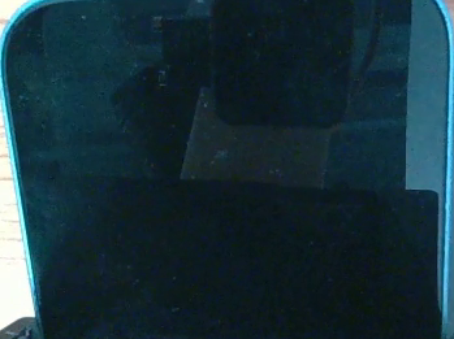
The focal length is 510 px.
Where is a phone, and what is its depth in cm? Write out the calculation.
Pixel: (229, 142)
Edges: (22, 227), (448, 227)
Size in the image = 448 - 22 = 426 px
True size ~ 6.9 cm
Depth = focal length * true size / size in the image = 510 * 6.9 / 426 = 8.3 cm
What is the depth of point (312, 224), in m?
0.082
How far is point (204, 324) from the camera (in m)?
0.086
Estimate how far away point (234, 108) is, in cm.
7.9
